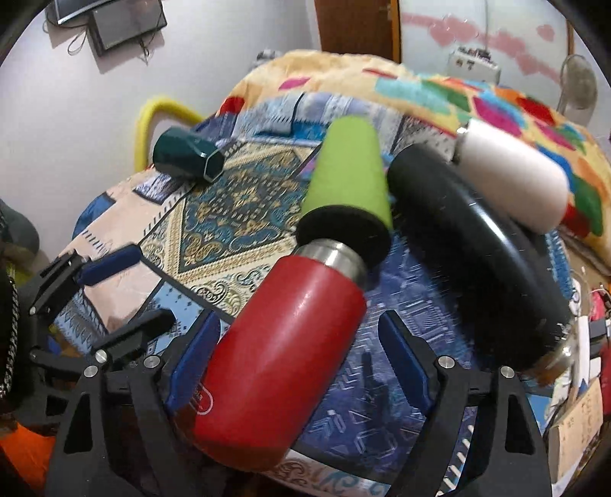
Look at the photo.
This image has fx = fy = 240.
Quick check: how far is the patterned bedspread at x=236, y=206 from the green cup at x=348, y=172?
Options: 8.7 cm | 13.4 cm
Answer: 13.4 cm
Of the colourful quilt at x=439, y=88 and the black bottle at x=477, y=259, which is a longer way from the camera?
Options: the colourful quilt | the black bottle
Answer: the colourful quilt
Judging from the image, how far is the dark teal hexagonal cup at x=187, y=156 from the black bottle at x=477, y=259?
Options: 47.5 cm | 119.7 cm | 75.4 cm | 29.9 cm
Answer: 29.9 cm
